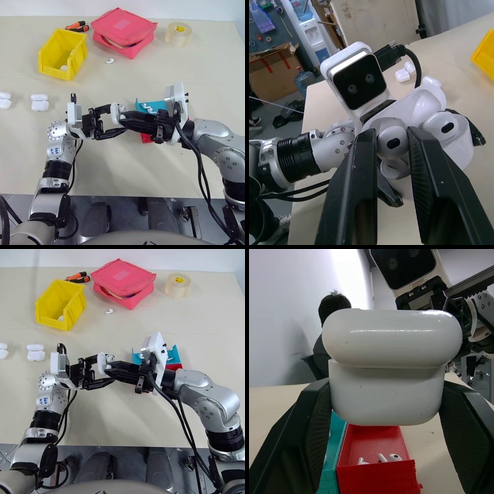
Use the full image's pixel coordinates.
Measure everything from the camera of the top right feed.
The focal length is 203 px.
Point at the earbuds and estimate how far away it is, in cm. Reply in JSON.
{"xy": [391, 145], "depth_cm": 10.0}
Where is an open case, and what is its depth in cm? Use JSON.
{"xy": [453, 145], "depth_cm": 12.7}
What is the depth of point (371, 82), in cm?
18.4
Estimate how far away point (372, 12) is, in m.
1.03
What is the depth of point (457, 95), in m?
0.40
